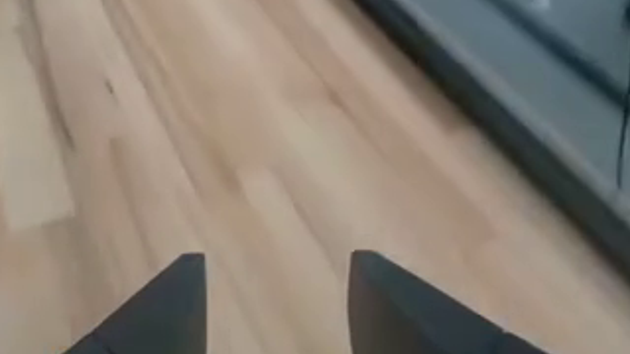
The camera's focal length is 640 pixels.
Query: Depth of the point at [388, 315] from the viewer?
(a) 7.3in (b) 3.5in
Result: b
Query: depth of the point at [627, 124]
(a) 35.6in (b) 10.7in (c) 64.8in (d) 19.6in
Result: c
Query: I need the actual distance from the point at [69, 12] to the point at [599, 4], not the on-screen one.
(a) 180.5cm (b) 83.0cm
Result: a
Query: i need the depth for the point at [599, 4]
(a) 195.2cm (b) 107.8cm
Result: a
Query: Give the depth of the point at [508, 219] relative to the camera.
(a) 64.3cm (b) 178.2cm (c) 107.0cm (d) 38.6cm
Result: d
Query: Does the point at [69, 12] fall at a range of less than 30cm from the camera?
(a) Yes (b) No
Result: b
